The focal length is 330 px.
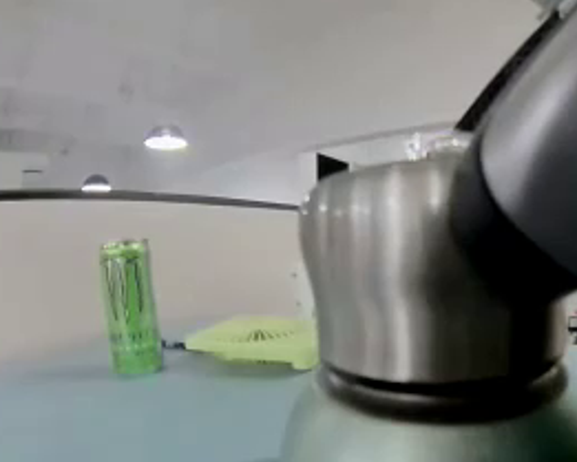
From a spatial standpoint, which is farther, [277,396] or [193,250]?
[193,250]

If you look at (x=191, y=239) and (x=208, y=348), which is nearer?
(x=208, y=348)

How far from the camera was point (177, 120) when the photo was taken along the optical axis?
630.9cm

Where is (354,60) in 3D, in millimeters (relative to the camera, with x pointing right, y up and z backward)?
(672, 2075, -3923)

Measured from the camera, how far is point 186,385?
12.72 inches

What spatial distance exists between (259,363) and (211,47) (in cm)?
506.8

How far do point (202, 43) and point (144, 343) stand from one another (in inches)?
195.41

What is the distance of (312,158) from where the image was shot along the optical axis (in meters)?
4.760

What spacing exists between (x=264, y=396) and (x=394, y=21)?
14.157ft

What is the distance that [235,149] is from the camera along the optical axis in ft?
17.963

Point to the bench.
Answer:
[51, 445]

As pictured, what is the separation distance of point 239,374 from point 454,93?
11.919ft

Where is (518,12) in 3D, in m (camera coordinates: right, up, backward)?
(2.034, 2.376, -2.612)

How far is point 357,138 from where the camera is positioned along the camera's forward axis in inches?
156.04

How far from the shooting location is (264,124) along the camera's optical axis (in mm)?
5005

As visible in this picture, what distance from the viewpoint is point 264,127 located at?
5012 mm

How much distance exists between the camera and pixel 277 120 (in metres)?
4.822

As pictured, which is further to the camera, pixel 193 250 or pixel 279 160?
pixel 279 160
